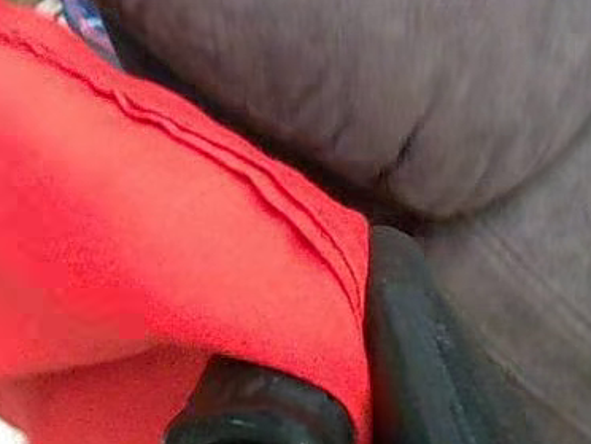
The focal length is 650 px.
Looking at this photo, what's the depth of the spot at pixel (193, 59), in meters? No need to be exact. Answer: 0.25 m
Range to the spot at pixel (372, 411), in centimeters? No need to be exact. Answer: 6 cm
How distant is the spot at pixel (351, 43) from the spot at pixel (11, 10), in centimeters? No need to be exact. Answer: 14 cm
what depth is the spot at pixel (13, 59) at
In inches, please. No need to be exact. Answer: 3 in
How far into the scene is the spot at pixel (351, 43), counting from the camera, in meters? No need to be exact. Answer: 0.22 m
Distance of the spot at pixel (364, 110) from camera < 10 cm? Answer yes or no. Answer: No
